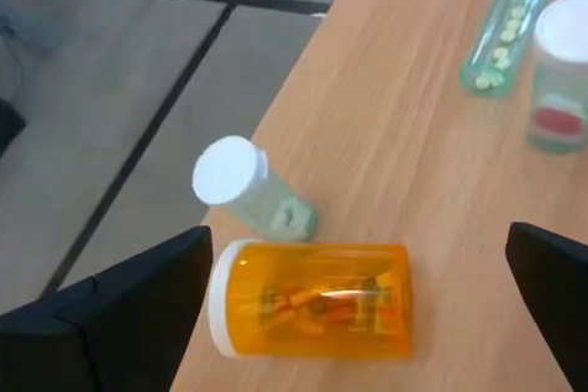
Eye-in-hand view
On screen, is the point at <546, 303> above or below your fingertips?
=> below
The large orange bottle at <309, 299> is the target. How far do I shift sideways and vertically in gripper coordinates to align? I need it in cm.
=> 1.5 centimeters left, 3.3 centimeters down
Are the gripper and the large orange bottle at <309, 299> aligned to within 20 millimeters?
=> no
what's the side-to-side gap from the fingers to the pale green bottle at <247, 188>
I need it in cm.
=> 3.5 centimeters left
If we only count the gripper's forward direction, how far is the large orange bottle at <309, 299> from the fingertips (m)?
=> about 0.019 meters
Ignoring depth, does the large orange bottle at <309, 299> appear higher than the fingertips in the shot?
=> no
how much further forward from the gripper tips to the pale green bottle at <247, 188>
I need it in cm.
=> about 2.7 centimeters
